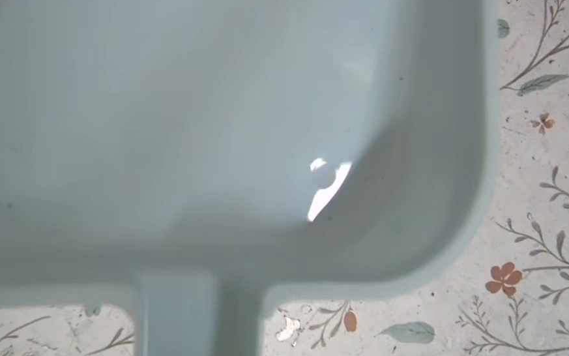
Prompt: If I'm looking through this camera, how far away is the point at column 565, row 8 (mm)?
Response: It's roughly 272 mm from the lens.

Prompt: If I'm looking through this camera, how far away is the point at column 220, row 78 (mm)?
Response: It's roughly 96 mm from the lens.

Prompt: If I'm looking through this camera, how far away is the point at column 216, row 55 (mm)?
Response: It's roughly 96 mm from the lens.

